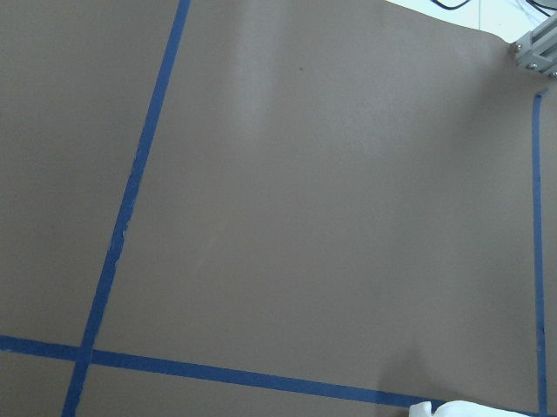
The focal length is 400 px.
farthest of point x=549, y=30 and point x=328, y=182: point x=549, y=30
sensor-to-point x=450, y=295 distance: 37 cm
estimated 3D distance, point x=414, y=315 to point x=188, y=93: 28 cm
